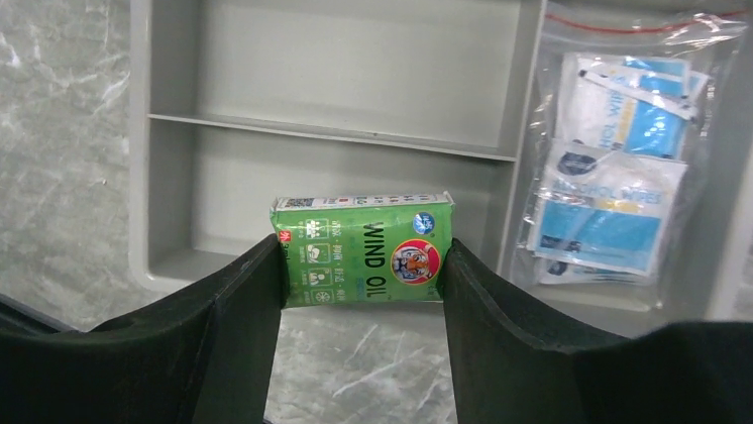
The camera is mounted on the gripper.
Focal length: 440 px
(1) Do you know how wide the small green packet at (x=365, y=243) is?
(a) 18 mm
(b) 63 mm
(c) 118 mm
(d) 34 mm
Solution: d
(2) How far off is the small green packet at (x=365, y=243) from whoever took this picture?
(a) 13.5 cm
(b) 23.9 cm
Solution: a
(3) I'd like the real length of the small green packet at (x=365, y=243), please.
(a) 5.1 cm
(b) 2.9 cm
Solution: a
